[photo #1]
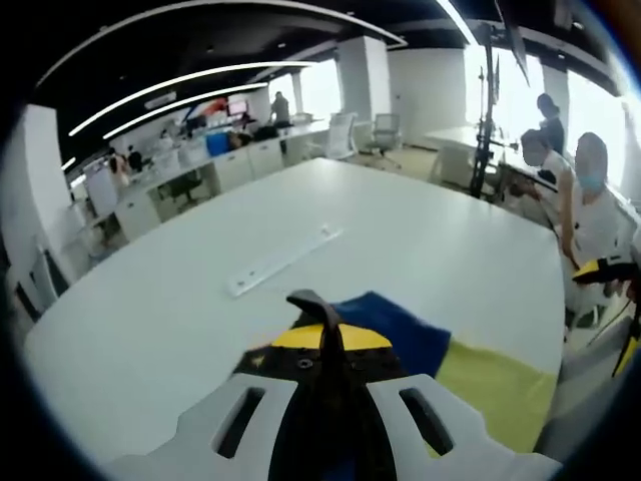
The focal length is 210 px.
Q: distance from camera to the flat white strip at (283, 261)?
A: around 44.4 centimeters
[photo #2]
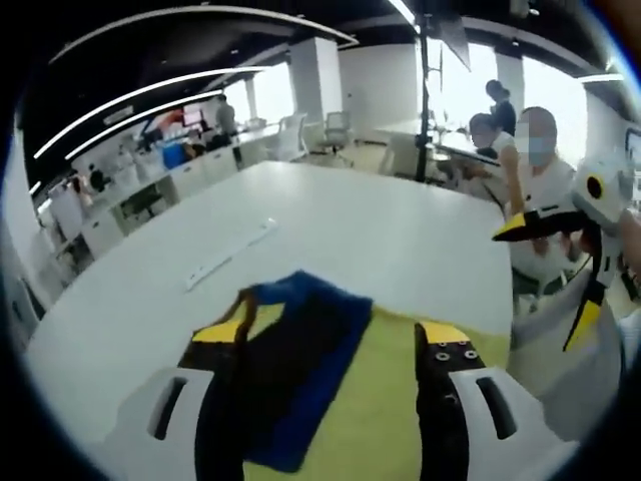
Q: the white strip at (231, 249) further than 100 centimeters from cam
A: nope
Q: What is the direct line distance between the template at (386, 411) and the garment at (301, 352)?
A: around 14.2 centimeters
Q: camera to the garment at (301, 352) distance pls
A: around 26.0 centimeters
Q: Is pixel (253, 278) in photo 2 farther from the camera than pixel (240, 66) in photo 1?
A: nope
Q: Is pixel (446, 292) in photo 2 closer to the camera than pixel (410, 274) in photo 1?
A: yep
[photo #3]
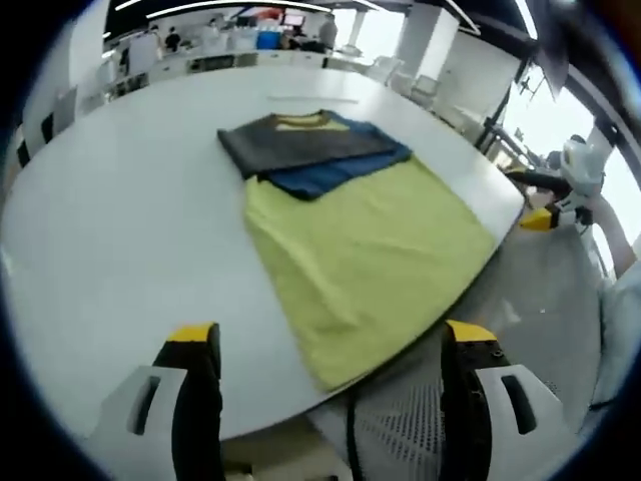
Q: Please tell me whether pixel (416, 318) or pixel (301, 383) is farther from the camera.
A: pixel (416, 318)
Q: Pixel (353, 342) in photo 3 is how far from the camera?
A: around 16.0 centimeters
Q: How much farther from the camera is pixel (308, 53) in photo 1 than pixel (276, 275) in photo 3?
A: 392.9 centimeters
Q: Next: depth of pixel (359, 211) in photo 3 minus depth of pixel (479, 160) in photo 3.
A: around -32.5 centimeters
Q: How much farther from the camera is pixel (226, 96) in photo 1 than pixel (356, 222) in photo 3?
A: 625.1 centimeters
